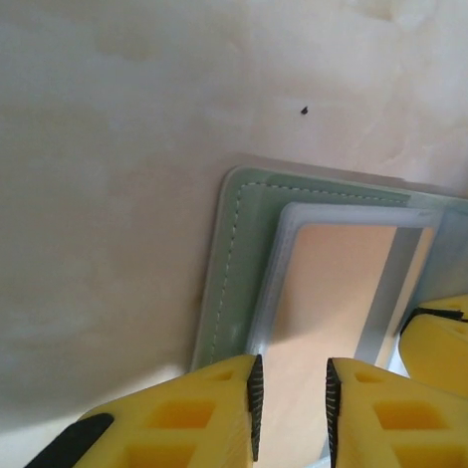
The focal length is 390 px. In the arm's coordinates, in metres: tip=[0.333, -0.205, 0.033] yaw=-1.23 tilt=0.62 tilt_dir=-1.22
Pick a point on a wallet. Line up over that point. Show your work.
Wallet: pixel (234, 269)
Where the gripper would land: (275, 353)
Offset right in the picture ≈ -0.008 m
Offset up in the picture ≈ 0.025 m
Picture right, in the arm's axes = (cos(yaw), sin(yaw)) = (cos(-1.23), sin(-1.23)) = (0.334, -0.942)
Picture up, in the arm's axes = (-sin(yaw), cos(yaw)) = (0.942, 0.334)
Move = offset right × picture right + offset up × picture up = -0.008 × (0.334, -0.942) + 0.025 × (0.942, 0.334) = (0.021, 0.016) m
New position = tip + move = (0.333, -0.205) + (0.021, 0.016) = (0.354, -0.189) m
Length of the move = √(0.021² + 0.016²) = 0.026 m
Lined up to begin with (within 0.02 m)? 0.026 ≥ 0.02, so no
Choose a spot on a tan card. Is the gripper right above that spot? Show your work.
Tan card: pixel (329, 289)
Where the gripper would land: (275, 353)
Offset right in the picture ≈ 0.016 m
Offset up in the picture ≈ 0.013 m
Picture right, in the arm's axes = (cos(yaw), sin(yaw)) = (cos(-1.23), sin(-1.23)) = (0.334, -0.942)
Picture up, in the arm's axes = (-sin(yaw), cos(yaw)) = (0.942, 0.334)
Move = offset right × picture right + offset up × picture up = 0.016 × (0.334, -0.942) + 0.013 × (0.942, 0.334) = (0.018, -0.011) m
New position = tip + move = (0.333, -0.205) + (0.018, -0.011) = (0.351, -0.216) m
Length of the move = √(0.018² + (-0.011)²) = 0.021 m
Lined up (within 0.02 m)? 0.021 ≥ 0.02, so no
